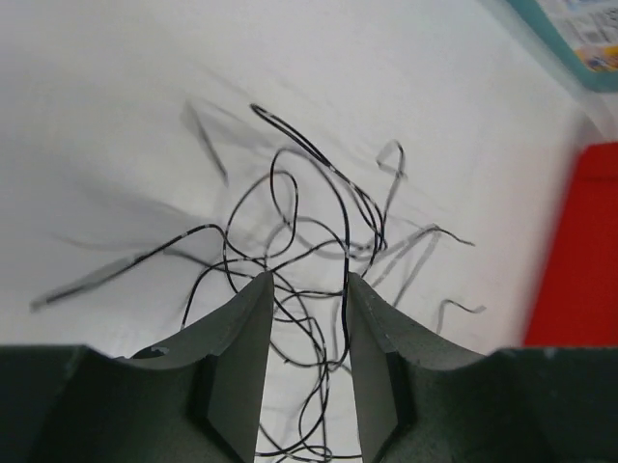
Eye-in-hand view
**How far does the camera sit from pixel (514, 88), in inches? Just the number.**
12.2

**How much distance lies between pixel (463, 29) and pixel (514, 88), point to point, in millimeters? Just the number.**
77

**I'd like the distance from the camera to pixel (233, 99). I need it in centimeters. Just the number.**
18.8

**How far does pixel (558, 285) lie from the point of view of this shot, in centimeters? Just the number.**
35.8

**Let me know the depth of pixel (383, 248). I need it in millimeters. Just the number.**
251

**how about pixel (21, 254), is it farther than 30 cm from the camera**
No

